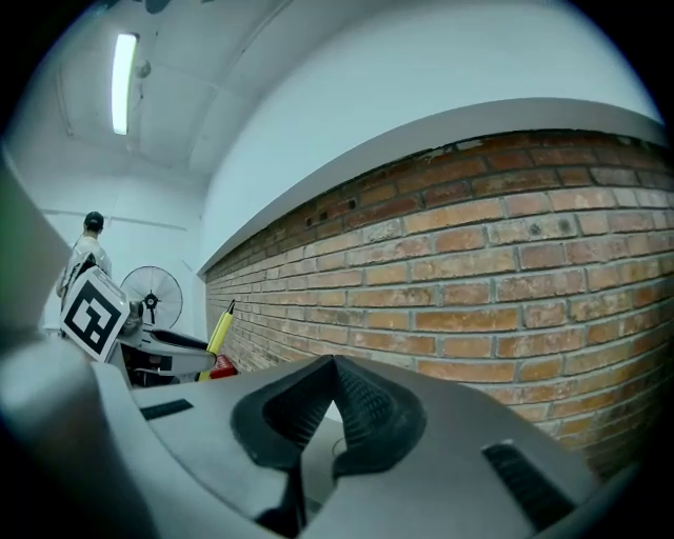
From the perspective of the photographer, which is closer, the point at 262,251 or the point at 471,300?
the point at 471,300

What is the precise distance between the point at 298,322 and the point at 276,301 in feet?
0.57

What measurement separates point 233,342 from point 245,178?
3.748ft

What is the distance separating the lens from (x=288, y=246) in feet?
2.14

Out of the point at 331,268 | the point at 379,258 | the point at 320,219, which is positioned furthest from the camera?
the point at 320,219

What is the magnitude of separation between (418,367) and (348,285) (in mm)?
282

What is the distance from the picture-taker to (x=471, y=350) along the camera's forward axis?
25.4 cm

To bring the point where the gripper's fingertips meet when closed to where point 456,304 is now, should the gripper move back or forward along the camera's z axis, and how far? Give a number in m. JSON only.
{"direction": "forward", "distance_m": 0.179}

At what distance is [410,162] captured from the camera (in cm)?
35.7

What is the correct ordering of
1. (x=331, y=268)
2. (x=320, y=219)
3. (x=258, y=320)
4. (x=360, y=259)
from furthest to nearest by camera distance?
1. (x=258, y=320)
2. (x=320, y=219)
3. (x=331, y=268)
4. (x=360, y=259)

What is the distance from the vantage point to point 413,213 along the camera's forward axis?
35.5 cm

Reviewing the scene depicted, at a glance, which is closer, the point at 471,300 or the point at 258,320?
the point at 471,300

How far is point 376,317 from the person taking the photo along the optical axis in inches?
15.61

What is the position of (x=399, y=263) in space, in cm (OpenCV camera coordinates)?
(15.2, -2.3, 37.1)

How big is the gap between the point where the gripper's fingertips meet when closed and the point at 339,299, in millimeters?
366

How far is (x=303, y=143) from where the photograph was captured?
1.391 ft

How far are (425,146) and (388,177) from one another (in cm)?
13.3

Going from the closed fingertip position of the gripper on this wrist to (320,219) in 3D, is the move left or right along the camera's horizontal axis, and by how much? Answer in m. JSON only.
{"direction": "left", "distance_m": 0.052}

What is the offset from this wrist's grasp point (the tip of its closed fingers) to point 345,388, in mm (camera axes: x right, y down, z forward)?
(13, 22, -17)

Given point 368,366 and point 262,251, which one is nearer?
point 368,366

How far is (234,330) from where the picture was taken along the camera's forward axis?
101.7cm

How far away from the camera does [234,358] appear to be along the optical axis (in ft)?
3.37

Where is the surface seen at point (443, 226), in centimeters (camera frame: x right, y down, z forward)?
(23.9, -10.4, 31.1)

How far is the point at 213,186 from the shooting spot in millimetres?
1585

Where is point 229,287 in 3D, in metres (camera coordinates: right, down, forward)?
(-0.869, 0.120, 1.131)

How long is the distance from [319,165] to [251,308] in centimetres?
81.2

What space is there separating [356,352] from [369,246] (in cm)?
29.7
